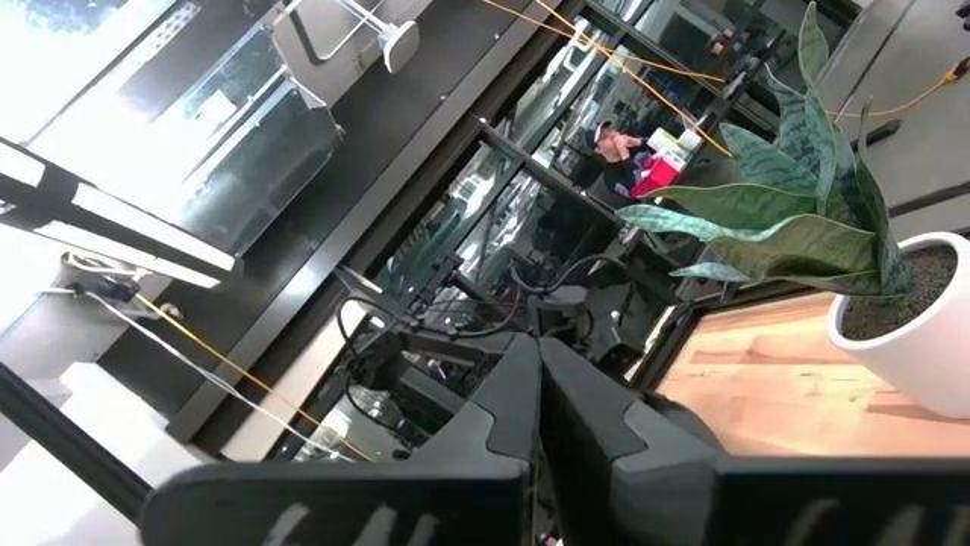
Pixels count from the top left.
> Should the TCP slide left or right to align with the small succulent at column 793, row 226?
Right.
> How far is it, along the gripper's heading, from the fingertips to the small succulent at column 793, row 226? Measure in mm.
166 mm.
